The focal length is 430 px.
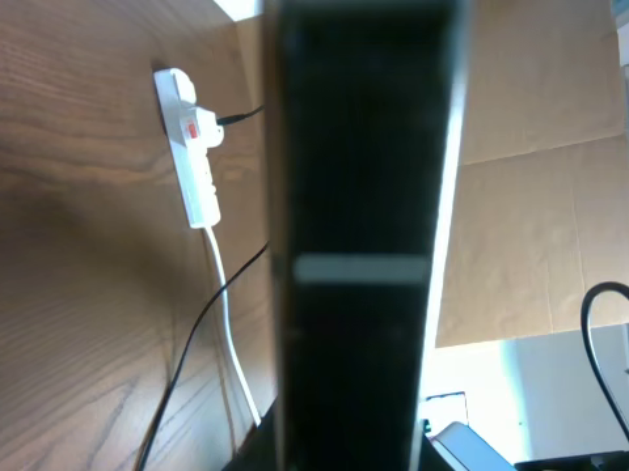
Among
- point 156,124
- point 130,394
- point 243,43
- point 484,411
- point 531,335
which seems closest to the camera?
point 130,394

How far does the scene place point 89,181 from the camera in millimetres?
395

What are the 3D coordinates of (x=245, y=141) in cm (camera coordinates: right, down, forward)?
(-13.8, -19.1, 87.9)

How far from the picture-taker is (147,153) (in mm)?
501

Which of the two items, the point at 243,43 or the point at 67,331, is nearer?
the point at 67,331

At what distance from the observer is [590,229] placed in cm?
86.2

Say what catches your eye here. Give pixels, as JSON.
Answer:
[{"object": "blurred dark bar", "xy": [364, 262]}]

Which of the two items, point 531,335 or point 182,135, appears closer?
point 182,135

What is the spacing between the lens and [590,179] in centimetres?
85.2

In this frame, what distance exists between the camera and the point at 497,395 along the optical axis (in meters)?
2.912

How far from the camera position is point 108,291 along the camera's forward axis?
0.394 metres

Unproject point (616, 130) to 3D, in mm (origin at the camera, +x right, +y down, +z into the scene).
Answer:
(621, -217, 829)

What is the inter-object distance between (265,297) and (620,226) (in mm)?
748

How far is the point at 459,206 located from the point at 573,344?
8.325 ft

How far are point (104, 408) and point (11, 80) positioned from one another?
26.7 centimetres

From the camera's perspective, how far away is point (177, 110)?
54.4 centimetres

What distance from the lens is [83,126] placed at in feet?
1.316

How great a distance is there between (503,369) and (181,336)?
115.65 inches
